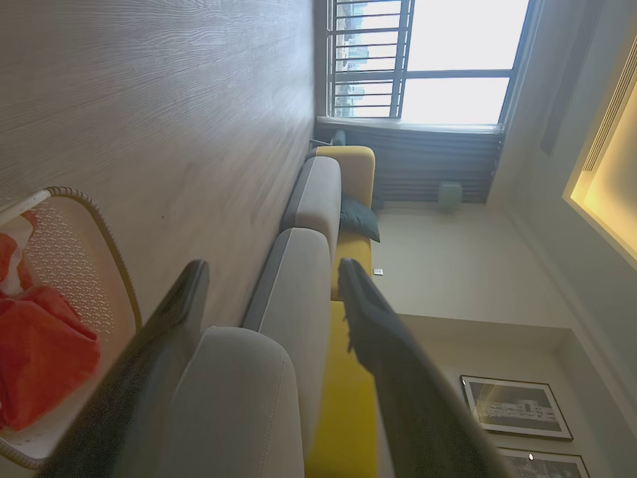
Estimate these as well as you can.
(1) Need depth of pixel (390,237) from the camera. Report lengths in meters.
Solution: 3.58m.
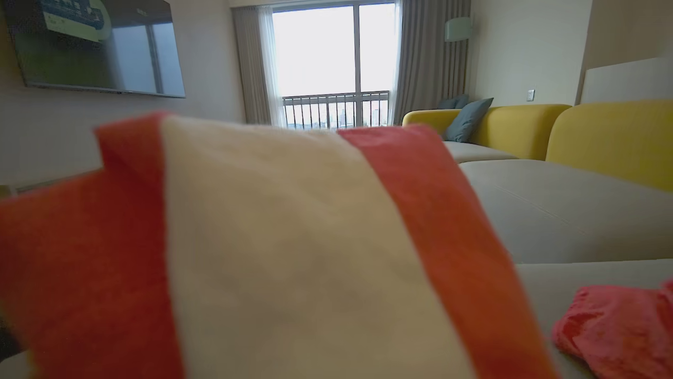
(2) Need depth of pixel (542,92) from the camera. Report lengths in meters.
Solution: 2.02m.
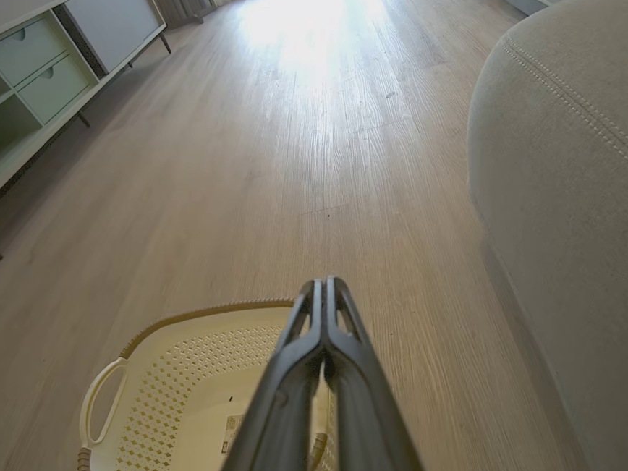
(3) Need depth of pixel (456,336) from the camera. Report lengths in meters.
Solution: 0.53m.
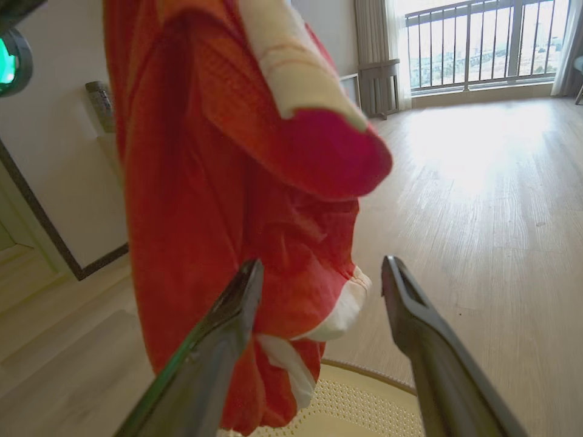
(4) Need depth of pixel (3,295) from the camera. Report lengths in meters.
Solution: 1.33m.
